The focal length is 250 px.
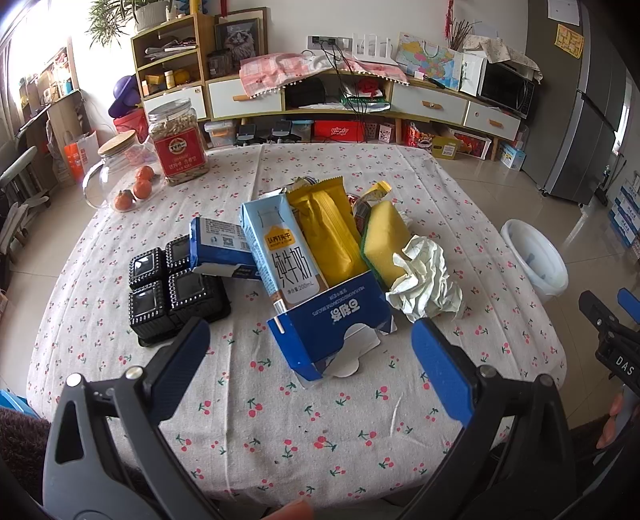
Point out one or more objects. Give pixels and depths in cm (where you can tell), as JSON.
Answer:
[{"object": "yellow wrapper", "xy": [326, 232], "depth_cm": 25.3}, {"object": "blue box", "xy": [220, 248], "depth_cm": 23.1}, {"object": "red label", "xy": [178, 144], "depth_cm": 35.9}, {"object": "milk carton", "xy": [280, 252], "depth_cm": 22.3}, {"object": "yellow sponge", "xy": [384, 236], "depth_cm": 22.9}, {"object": "glass jug", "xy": [116, 172]}]

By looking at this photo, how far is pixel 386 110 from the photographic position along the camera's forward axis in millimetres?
1047

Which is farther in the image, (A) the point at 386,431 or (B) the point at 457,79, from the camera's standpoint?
(B) the point at 457,79

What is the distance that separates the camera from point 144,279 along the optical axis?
22.5 centimetres

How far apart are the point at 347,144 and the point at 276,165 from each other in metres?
0.176

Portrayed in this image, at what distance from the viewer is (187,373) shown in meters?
0.082

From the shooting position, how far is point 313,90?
1.082 metres

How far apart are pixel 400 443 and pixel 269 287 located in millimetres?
188

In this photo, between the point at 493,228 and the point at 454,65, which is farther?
the point at 454,65

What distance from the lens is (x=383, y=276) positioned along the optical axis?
0.232 m

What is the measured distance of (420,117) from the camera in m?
1.098

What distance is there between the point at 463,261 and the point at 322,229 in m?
0.199

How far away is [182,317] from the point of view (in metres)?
0.211

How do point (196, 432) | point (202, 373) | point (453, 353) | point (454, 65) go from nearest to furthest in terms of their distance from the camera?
point (453, 353) → point (196, 432) → point (202, 373) → point (454, 65)

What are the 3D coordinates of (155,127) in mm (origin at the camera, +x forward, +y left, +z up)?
(324, 267, 214)

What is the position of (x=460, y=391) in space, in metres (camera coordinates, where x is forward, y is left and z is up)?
(0.061, -0.050, -0.047)

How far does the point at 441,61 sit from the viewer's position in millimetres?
972

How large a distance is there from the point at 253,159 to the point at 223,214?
166 millimetres
